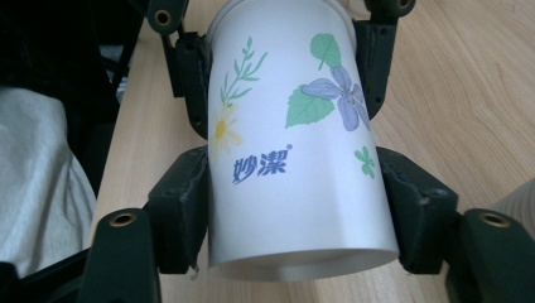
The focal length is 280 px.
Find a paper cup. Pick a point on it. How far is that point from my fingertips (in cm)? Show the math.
Where the fingertips would meet: at (288, 167), depth: about 11.2 cm
Paper cup: at (302, 227), depth: about 5.9 cm
Forward = object depth - fingertip depth = 5.9 - 11.2 = -5.3 cm
Right of the fingertips: about -0.1 cm
Down from the fingertips: about 1.0 cm
Straight-line distance = sqrt(forward^2 + right^2 + down^2) = sqrt((-5.3)^2 + (-0.1)^2 + 1.0^2) = 5.4 cm
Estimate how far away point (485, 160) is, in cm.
19.5
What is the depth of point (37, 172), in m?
0.224
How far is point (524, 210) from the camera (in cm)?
11.8
